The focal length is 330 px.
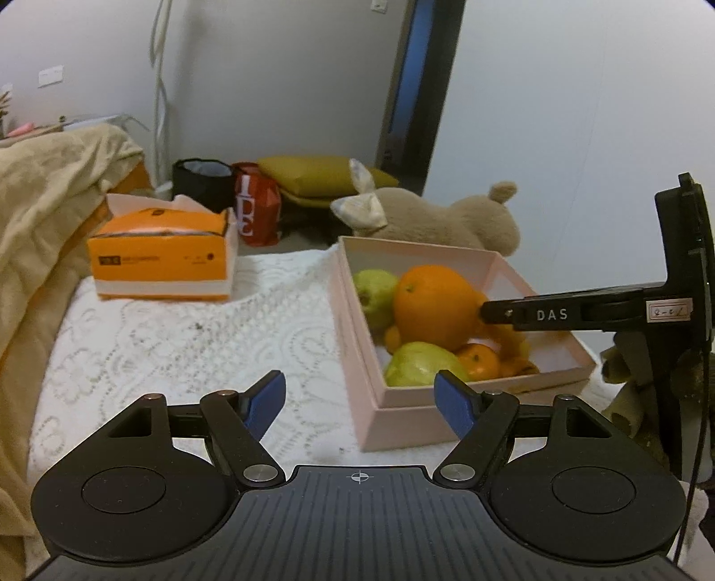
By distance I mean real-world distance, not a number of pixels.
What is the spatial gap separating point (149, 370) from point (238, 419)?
0.200m

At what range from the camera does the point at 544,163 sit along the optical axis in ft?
1.955

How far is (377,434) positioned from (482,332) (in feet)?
0.420

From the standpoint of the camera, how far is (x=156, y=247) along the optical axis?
270 millimetres

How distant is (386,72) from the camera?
161.7 cm

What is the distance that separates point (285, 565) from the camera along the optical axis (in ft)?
0.123

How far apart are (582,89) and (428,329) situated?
625 mm

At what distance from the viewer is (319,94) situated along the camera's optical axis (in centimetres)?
155.9

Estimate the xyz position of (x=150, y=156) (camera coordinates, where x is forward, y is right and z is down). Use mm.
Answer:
(1296, -1011, -675)

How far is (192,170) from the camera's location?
1.426 meters

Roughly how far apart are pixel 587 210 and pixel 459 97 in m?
0.493

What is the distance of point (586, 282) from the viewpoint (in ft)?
1.810

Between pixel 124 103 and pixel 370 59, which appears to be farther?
pixel 370 59

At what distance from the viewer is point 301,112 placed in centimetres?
158.5

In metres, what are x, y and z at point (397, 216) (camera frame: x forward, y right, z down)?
(0.363, 0.043, -0.088)

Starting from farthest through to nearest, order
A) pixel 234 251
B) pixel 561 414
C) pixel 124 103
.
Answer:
1. pixel 124 103
2. pixel 234 251
3. pixel 561 414

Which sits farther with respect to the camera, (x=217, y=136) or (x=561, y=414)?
(x=217, y=136)

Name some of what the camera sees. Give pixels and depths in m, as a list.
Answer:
- big orange (436,306): 0.239 m
